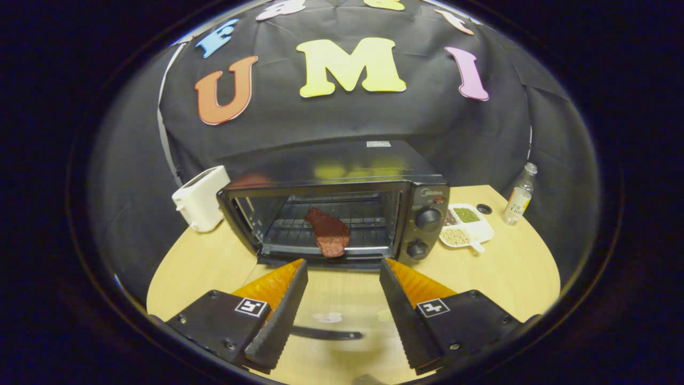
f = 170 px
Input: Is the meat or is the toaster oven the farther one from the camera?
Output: The meat is further away.
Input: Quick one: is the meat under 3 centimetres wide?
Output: No
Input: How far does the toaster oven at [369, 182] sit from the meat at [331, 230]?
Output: Close to 15.0 centimetres.
